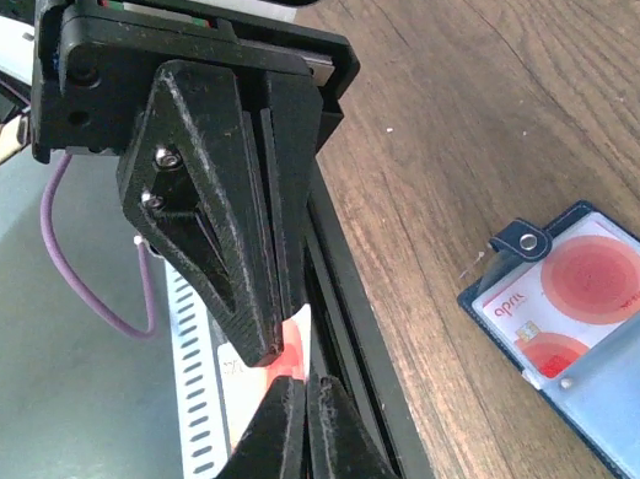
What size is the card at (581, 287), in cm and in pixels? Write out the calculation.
Physical size: about 9.2 cm
Edge pixels: (509, 343), (638, 244)
Size in pixels = sqrt((638 - 509)^2 + (343 - 244)^2) = 163 px
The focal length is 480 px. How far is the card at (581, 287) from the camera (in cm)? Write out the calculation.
Distance = focal length * physical size / size in pixels = 480 * 9.2 / 163 = 27.1 cm
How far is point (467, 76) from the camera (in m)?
0.397
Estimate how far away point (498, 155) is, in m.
0.351
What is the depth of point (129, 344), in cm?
43.2
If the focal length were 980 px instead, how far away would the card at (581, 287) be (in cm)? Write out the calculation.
Distance = focal length * physical size / size in pixels = 980 * 9.2 / 163 = 55.3 cm
